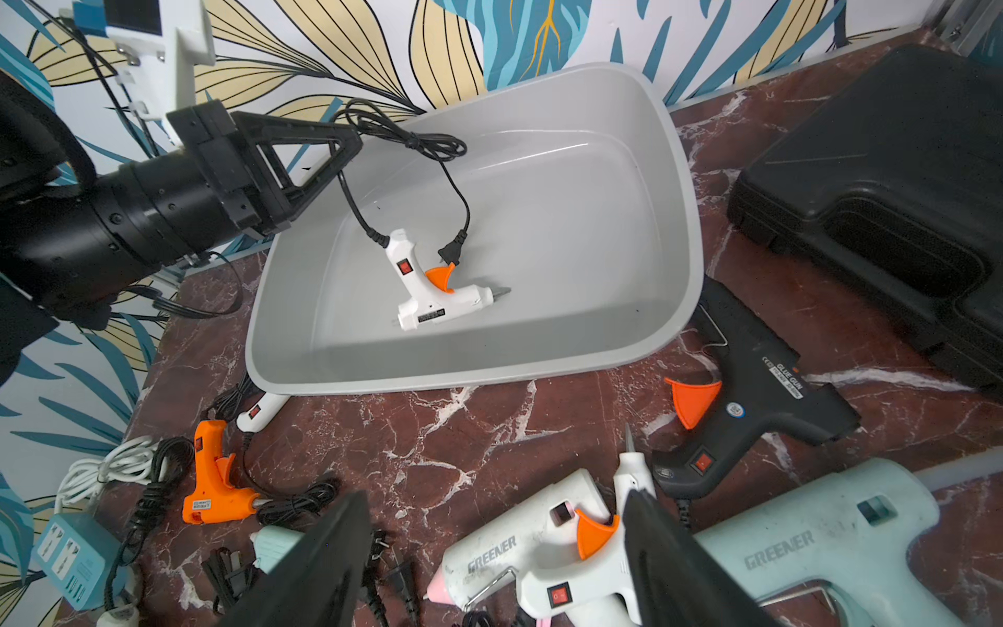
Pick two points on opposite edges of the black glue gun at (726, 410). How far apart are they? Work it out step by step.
Physical size: about 14.1 cm
Edges: (659, 484), (787, 345)
Size in the image = sqrt((787 - 659)^2 + (484 - 345)^2) = 189 px
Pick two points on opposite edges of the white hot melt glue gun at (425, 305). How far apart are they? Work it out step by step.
Physical size: about 8.3 cm
Edges: (412, 329), (448, 265)
Size in the image = sqrt((448 - 412)^2 + (329 - 265)^2) = 73 px
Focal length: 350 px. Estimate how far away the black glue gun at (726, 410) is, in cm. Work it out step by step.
Distance = focal length * physical size / size in the image = 350 * 14.1 / 189 = 26.1 cm
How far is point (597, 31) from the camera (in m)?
0.395
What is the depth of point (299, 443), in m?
0.425
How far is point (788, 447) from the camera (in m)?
0.274
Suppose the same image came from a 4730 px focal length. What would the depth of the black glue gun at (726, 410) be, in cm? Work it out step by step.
Distance = focal length * physical size / size in the image = 4730 * 14.1 / 189 = 352.9 cm
